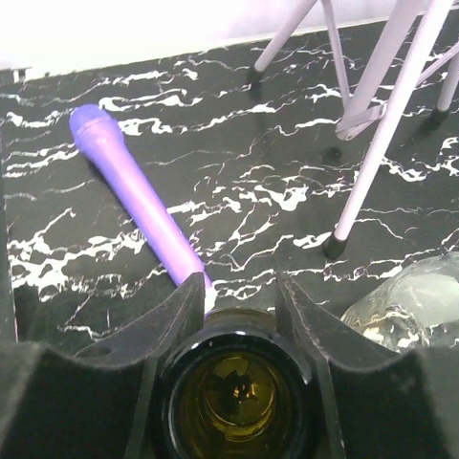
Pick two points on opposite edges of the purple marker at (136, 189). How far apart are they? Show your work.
Real span ~ 23.8 cm
Endpoints: (78, 108), (214, 298)
Span in the image = sqrt((214 - 78)**2 + (298 - 108)**2) = 234 px
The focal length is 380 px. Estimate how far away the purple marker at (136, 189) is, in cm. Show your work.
Depth = focal length * real span / span in the image = 380 * 23.8 / 234 = 38.6 cm
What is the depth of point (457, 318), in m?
0.206
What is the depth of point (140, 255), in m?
0.372
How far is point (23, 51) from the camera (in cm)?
47.5
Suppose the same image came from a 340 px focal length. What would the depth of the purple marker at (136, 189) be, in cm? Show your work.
Depth = focal length * real span / span in the image = 340 * 23.8 / 234 = 34.6 cm
